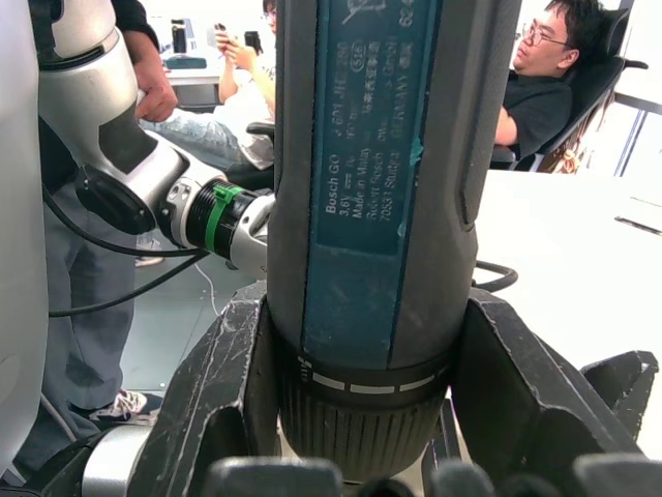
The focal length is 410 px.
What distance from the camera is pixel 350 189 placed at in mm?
61

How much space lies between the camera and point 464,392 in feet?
0.254

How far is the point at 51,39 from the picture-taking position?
0.753 ft

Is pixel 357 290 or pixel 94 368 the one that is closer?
pixel 357 290

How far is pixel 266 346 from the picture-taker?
72 millimetres

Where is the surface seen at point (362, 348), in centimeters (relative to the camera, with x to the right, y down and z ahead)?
(0.5, 1.7, 6.8)

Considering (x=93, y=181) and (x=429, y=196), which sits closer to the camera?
(x=429, y=196)

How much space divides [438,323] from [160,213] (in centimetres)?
27.5

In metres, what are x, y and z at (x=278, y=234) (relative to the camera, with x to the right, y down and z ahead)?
(-0.009, -0.002, 0.068)

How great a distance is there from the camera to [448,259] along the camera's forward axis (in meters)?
0.064

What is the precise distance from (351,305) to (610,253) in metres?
0.489

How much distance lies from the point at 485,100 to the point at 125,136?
0.289 meters

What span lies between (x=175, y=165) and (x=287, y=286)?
27.1 centimetres

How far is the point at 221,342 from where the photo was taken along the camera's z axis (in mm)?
66

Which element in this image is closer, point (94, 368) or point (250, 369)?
point (250, 369)

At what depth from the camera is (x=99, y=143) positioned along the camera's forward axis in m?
0.277

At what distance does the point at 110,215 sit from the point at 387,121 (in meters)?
0.297

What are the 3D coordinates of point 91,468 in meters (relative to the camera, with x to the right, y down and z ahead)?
(-0.197, 0.177, 0.326)

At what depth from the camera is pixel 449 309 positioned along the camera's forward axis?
6.9 cm

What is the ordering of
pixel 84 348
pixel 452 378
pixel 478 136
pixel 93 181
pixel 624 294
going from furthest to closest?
pixel 84 348
pixel 624 294
pixel 93 181
pixel 452 378
pixel 478 136

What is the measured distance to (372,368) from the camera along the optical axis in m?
0.070

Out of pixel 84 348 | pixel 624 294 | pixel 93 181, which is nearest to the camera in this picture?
pixel 93 181

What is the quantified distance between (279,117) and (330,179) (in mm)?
14
